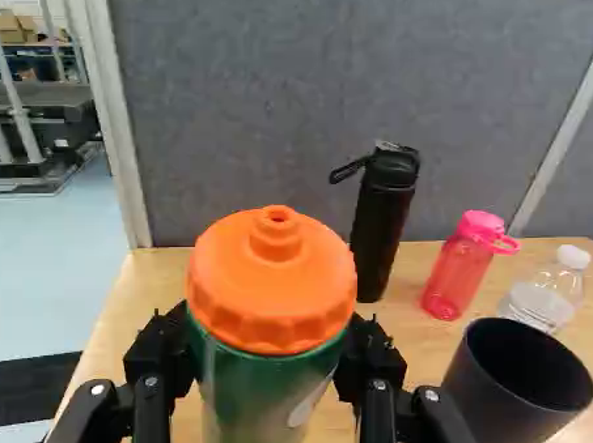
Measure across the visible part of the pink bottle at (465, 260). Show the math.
Real size ≈ 17.8 cm
Opposite edges: (423, 308), (502, 219)
Size in pixels = √((502 - 423)² + (308 - 219)²) = 119 px
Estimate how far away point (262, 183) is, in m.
0.61
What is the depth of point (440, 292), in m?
0.49
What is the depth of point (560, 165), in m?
0.66
